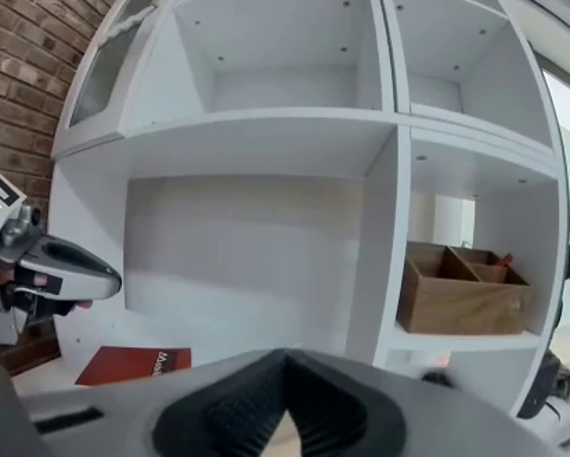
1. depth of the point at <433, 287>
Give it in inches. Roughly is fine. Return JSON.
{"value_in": 8}
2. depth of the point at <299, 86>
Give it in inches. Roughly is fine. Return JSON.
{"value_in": 19}
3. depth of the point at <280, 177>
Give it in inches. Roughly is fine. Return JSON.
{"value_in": 23}
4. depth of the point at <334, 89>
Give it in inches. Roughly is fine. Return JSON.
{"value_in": 19}
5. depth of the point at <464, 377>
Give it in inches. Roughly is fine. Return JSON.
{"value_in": 11}
